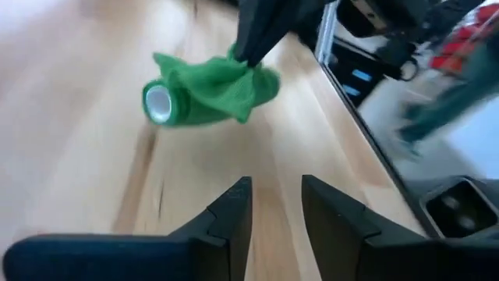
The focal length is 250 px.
For the green cloth at x=217, y=88, what's the left/right correction for the gripper? Use centimeters. Roughly is fine. Use signs: + is right. -3
Am I supposed to move up or down in my camera frame to point at the green cloth at x=217, y=88? up
